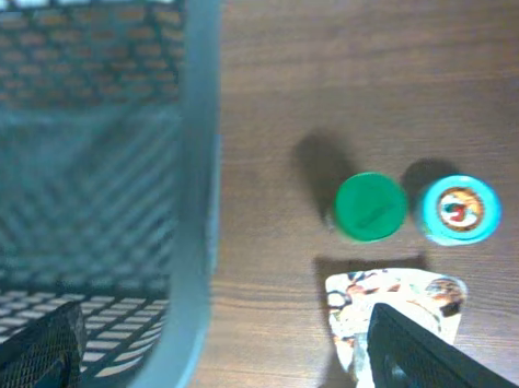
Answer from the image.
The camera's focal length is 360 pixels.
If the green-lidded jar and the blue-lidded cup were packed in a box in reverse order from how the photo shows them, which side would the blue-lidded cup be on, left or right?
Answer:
left
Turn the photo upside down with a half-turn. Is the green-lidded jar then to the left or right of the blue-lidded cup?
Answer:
right
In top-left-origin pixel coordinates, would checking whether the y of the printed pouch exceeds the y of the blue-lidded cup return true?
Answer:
yes
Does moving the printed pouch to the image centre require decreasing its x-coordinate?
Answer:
yes
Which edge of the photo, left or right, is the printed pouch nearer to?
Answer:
right
